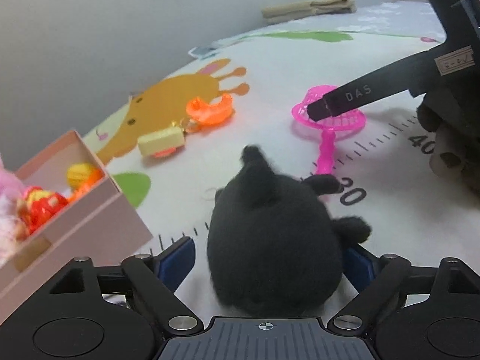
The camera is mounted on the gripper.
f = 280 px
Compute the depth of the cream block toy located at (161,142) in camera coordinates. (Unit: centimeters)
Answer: 29.9
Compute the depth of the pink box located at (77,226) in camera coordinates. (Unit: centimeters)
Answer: 16.3
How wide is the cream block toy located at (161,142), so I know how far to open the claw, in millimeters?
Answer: 32
